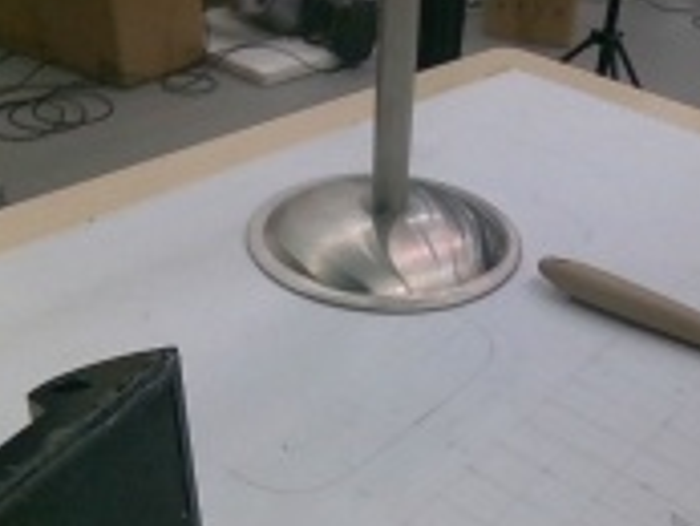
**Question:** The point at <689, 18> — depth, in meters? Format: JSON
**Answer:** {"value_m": 3.356}

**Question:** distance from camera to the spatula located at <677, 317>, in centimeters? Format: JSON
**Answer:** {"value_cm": 41.6}

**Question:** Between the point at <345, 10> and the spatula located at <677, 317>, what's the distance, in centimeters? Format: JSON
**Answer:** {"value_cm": 225.3}

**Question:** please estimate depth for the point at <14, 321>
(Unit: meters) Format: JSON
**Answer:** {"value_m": 0.425}

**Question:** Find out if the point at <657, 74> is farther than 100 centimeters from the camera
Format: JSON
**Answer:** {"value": true}

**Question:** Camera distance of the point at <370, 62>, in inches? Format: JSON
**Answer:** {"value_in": 102.8}

